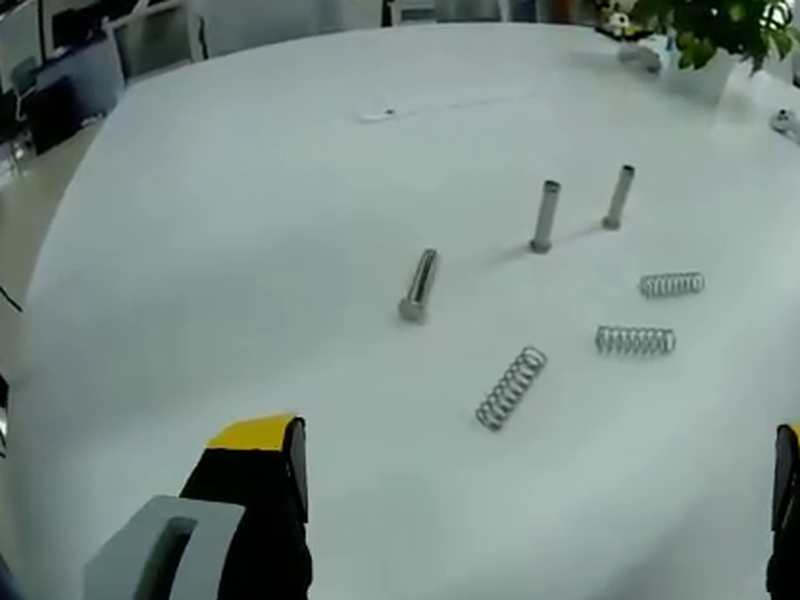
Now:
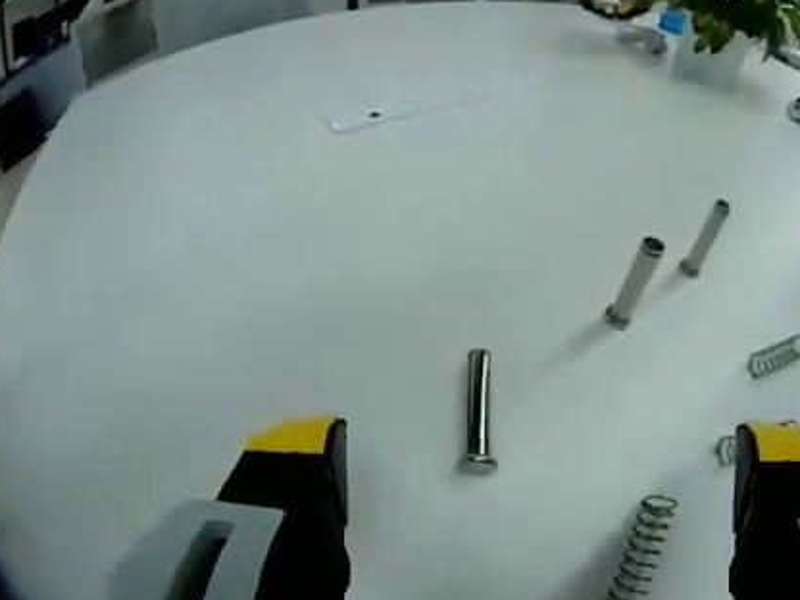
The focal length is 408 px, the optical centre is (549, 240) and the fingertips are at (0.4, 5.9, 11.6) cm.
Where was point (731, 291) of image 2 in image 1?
[646, 240]
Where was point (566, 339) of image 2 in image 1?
[495, 255]
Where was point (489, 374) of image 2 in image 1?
[435, 265]
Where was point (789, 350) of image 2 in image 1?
[685, 283]
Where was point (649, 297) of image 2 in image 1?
[567, 235]
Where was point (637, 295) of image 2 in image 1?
[549, 226]
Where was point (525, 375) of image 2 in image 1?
[461, 273]
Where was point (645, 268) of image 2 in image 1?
[549, 203]
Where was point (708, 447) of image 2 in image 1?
[591, 334]
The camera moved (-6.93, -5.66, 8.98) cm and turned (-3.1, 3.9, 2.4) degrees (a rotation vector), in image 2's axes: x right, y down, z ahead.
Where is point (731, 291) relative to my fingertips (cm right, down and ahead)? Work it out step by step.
Same point in image 1: (646, 240)
Lens distortion: too large to triangulate
Depth by eye: about 27.0 cm
Right of the camera: about 13.1 cm
Down from the camera: about 3.6 cm
Offset = (right, down, depth) - fingertips = (13.1, 3.6, 27.0) - (0.4, 5.9, 11.6) = (12.7, -2.3, 15.4) cm
Would closing now pinch that exact spot? no
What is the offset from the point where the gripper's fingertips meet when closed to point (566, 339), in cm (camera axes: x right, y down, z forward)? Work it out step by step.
Same point in image 1: (495, 255)
Lens distortion: small
Without the rotation = (495, 255) rotated by (3.1, -3.9, -2.4) degrees = (467, 236)
Shift in y = 236 - 339 = -103 px
Pixels from centre = 236 - 240 = -4 px
Depth = (focal length * move down - pixels from centre * move ahead) / shift = (408 * (-5.66) - (-4) * 8.98) / (-103) = (-2309.28 - (-35.92)) / (-103) = -2273.36 / (-103) = 22.1 cm
Right of the camera = (x - centre x) * depth / focal length = (566 - 549) * 22.1 / 408 = 0.9 cm
Down from the camera = (y - centre y) * depth / focal length = (339 - 240) * 22.1 / 408 = 5.4 cm
Offset = (right, down, depth) - fingertips = (0.9, 5.4, 22.1) - (0.4, 5.9, 11.6) = (0.5, -0.5, 10.5) cm
Would closing now pinch that exact spot? no
